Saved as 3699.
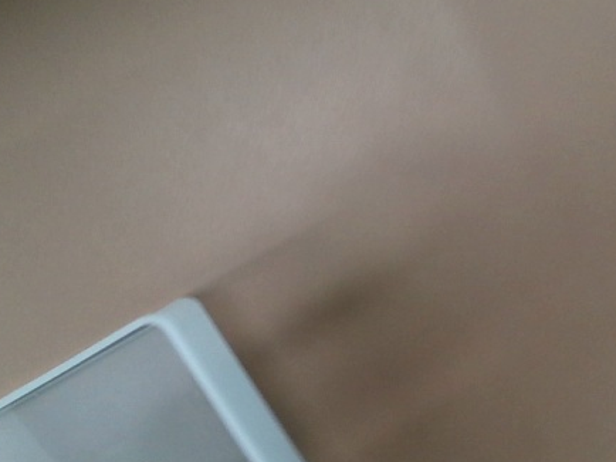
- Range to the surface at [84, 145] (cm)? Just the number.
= 41.8
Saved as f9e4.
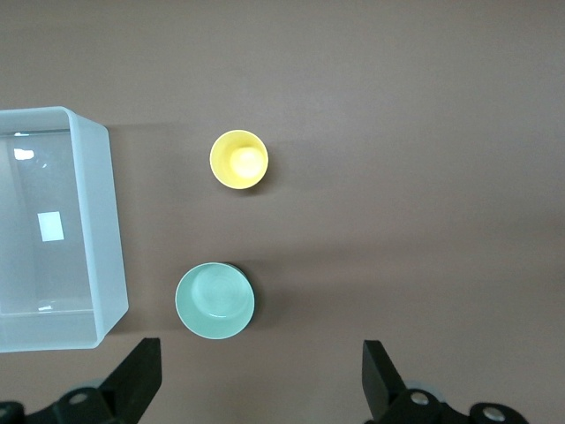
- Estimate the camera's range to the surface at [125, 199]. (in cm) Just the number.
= 54.7
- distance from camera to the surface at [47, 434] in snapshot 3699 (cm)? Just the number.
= 44.2
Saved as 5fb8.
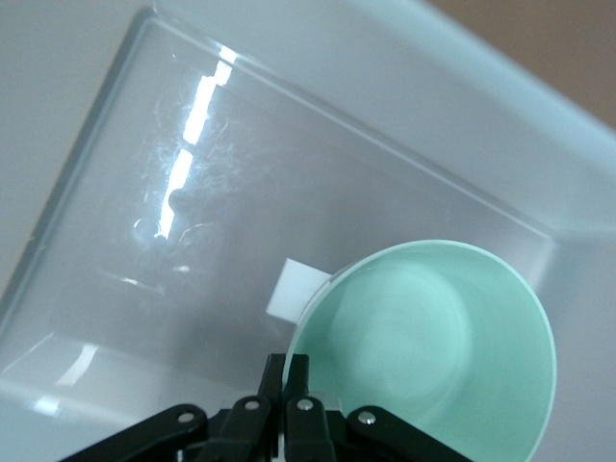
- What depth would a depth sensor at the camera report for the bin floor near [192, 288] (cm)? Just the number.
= 22.3
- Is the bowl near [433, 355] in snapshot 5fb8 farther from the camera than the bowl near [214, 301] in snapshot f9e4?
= nope
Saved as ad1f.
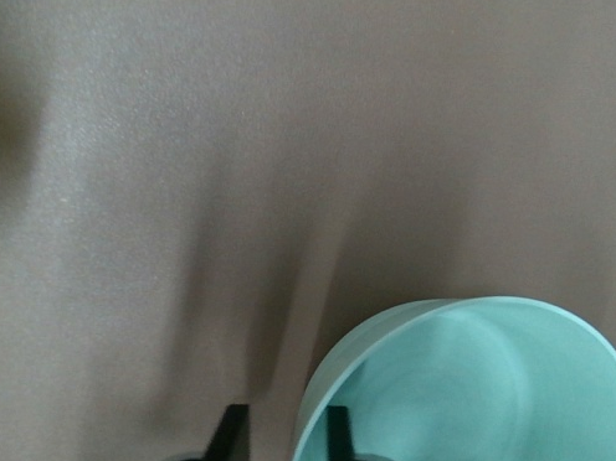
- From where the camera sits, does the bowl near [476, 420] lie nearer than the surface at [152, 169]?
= nope
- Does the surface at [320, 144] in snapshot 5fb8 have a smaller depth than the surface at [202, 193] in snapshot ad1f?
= nope
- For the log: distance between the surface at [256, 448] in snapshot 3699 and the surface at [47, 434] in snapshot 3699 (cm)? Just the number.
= 19.1
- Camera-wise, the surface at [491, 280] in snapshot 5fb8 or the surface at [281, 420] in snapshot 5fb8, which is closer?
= surface at [281, 420] in snapshot 5fb8
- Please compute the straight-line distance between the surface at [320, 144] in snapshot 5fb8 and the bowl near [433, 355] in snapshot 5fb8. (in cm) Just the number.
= 14.5
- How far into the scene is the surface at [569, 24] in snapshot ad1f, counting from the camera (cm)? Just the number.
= 17.9
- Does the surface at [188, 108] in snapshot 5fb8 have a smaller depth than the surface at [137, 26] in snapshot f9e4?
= yep
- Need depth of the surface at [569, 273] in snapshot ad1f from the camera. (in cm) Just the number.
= 19.1
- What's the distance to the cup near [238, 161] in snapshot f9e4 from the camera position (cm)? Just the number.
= 52.8
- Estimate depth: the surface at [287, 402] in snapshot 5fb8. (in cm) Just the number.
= 12.7
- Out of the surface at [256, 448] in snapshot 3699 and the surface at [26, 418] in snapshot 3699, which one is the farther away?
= surface at [26, 418] in snapshot 3699
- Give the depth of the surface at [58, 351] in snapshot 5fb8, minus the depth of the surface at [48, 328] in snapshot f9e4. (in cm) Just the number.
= -31.5
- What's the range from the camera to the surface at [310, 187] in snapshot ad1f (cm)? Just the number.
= 16.8
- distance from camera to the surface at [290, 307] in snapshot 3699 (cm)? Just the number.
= 42.9
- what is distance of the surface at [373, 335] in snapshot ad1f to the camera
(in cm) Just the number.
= 15.3
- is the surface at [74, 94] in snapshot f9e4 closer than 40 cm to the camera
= nope
